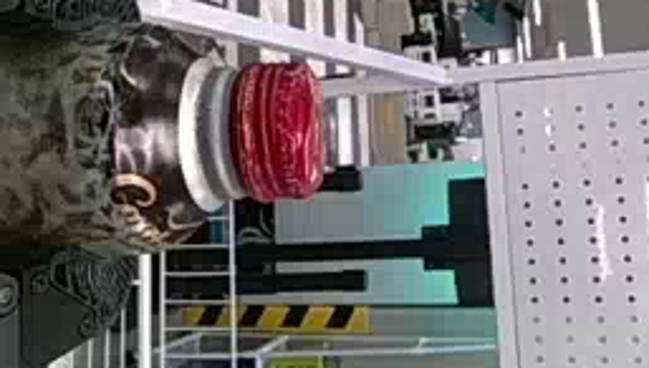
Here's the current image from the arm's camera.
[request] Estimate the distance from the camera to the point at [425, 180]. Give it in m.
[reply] 2.17
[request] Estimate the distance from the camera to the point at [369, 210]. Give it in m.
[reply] 2.24
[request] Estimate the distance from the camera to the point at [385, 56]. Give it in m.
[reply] 0.44
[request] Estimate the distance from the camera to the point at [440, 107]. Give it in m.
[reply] 8.67
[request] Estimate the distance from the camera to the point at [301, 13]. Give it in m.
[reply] 4.14
